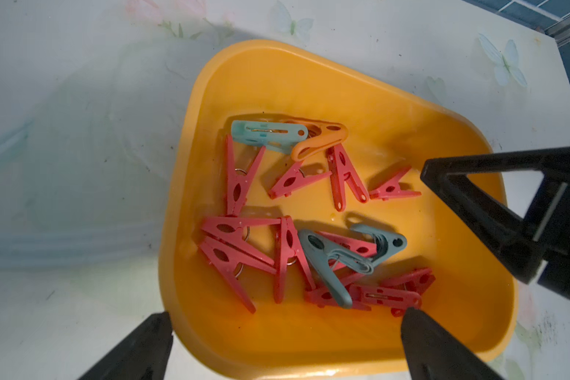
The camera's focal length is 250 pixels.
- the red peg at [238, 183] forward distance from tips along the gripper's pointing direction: 93 millimetres
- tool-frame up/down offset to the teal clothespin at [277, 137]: 26 millimetres up
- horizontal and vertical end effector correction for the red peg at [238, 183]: 34 millimetres to the left, 3 millimetres up
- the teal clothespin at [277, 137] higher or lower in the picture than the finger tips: higher
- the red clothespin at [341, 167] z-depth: 207 millimetres
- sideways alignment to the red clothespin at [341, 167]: 47 millimetres to the right
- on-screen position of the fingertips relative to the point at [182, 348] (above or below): above
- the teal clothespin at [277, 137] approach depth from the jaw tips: 119 millimetres
